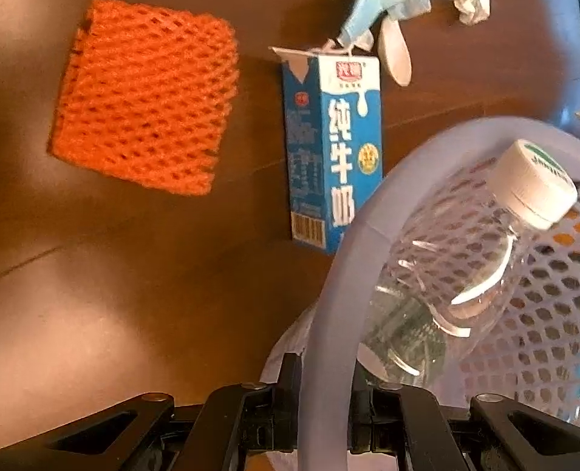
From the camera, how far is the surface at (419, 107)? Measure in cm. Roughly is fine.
35 cm
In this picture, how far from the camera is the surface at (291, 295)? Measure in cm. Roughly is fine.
30 cm
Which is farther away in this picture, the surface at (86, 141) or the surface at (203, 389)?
the surface at (203, 389)
